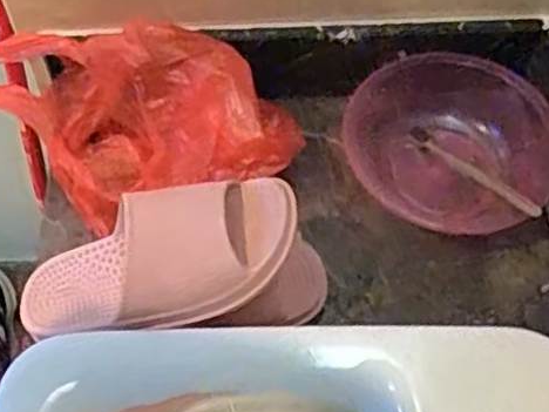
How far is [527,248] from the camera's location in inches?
28.69

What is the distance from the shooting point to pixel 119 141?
2.288 ft

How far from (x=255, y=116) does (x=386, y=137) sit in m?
0.200

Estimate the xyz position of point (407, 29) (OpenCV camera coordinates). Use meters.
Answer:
(0.130, -0.172, 0.750)

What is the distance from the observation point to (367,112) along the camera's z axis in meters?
0.795

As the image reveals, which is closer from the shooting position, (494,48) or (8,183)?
(494,48)

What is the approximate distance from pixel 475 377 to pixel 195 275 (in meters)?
0.221

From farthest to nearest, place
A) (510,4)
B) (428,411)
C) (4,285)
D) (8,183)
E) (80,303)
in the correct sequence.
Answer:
(8,183) > (4,285) > (510,4) > (80,303) > (428,411)

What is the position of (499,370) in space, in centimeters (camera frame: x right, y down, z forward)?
(16.6, 12.1, 58.5)

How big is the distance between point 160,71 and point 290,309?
24.1 cm

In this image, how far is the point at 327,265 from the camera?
0.727 meters

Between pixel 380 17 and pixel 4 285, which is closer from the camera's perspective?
pixel 380 17

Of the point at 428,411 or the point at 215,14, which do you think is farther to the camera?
the point at 215,14

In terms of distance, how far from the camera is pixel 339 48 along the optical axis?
2.508 feet

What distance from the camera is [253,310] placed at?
664mm

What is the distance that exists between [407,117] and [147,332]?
0.357m

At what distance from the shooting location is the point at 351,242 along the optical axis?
28.85 inches

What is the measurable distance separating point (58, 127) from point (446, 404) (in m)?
0.433

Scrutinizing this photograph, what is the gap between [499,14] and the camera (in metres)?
0.747

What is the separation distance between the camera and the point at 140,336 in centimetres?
60.5

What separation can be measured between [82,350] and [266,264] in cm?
16.0

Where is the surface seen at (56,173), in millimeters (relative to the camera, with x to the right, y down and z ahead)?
(-202, -30, 703)

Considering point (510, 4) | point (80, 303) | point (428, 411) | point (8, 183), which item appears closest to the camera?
point (428, 411)
